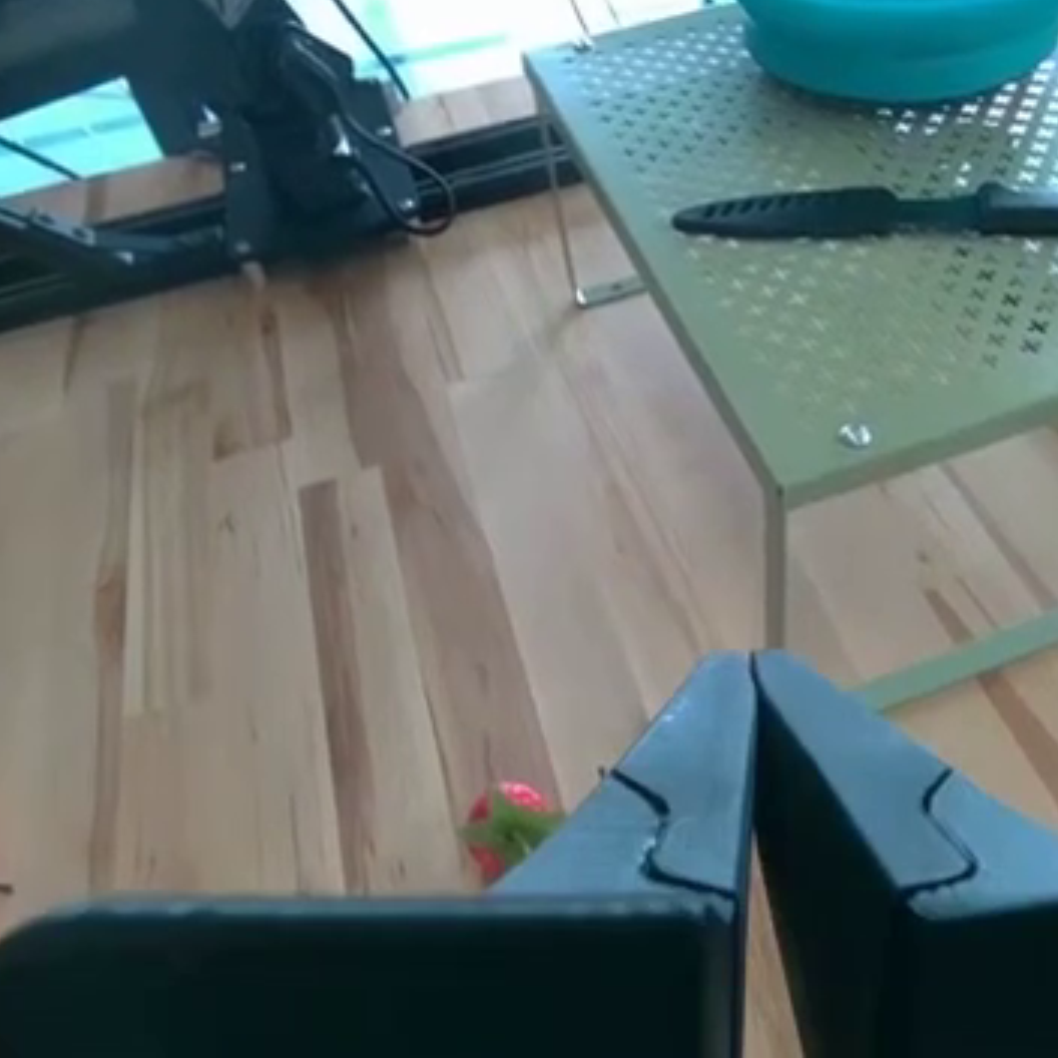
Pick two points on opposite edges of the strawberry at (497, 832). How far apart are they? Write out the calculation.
Actual size ≈ 3.6 cm
Edges: (473, 857), (538, 791)
Size in the image = sqrt((538 - 473)^2 + (857 - 791)^2) = 93 px
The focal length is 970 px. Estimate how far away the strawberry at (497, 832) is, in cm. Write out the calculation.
Depth = focal length * actual size / size in the image = 970 * 3.6 / 93 = 37.5 cm
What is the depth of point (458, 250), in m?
0.644
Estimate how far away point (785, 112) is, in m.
0.421
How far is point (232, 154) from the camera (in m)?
0.654
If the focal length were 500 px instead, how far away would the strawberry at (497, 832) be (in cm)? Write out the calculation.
Depth = focal length * actual size / size in the image = 500 * 3.6 / 93 = 19.4 cm
